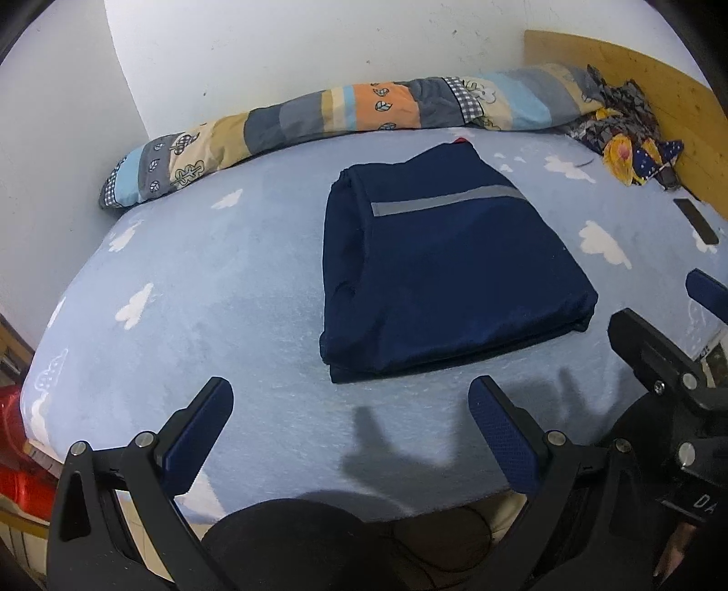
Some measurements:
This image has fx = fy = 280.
For point 512,82 versus point 142,399, the deeper object is point 512,82.
The camera is separated from point 388,405 by 20.8 cm.
The estimated distance from point 266,472 to point 388,405 is 11.3 cm.
Point 200,175 is at a depth of 70.4 cm.
